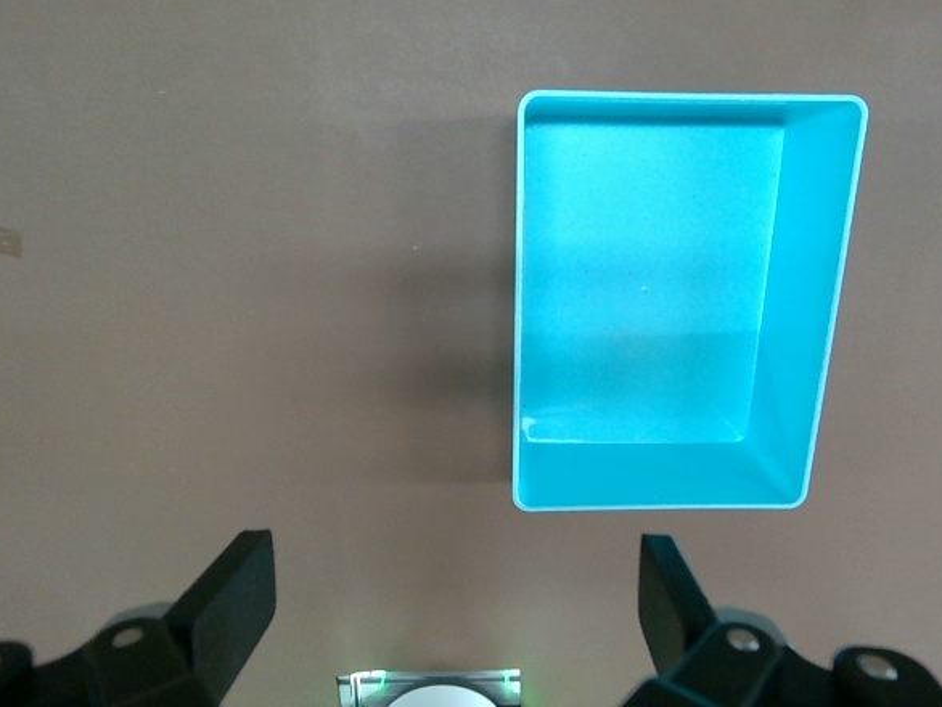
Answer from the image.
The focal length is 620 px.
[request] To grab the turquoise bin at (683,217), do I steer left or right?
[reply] Right.
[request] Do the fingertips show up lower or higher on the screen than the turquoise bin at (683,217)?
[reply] Lower.
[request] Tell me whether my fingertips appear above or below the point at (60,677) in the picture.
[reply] Above.
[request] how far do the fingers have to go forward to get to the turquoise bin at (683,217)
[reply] 15.3 in.
